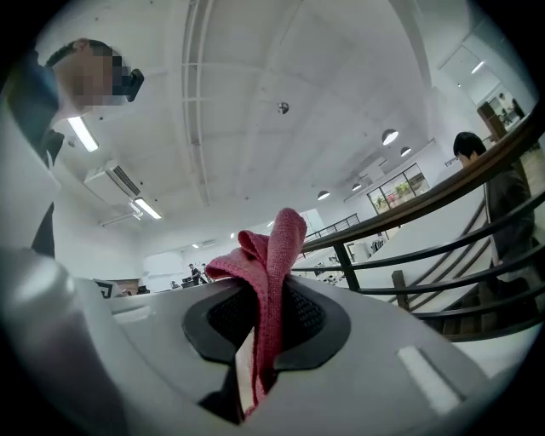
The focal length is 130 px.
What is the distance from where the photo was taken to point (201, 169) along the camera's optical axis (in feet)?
9.316

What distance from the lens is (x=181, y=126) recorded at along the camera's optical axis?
163.9 centimetres

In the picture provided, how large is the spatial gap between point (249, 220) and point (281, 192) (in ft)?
6.157

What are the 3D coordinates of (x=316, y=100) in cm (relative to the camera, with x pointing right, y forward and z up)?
(100.0, 227.8, 251.6)

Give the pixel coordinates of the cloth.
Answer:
(268, 273)

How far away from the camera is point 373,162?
14.895 feet

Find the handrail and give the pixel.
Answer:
[443,192]

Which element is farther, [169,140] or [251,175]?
[251,175]

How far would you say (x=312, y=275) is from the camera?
16.088 ft

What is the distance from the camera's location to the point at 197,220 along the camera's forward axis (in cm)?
418.1

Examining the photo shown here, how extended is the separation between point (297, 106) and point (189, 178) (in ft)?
10.009

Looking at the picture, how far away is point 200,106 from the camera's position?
5.048 feet

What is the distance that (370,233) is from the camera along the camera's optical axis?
0.505 meters

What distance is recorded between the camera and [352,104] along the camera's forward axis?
2.436 metres

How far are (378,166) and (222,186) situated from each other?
6.279m

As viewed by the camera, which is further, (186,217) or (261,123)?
(186,217)

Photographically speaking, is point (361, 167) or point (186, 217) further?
point (361, 167)

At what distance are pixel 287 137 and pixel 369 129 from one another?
3.134 meters

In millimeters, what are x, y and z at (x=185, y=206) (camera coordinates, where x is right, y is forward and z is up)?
(-2902, 3831, 197)
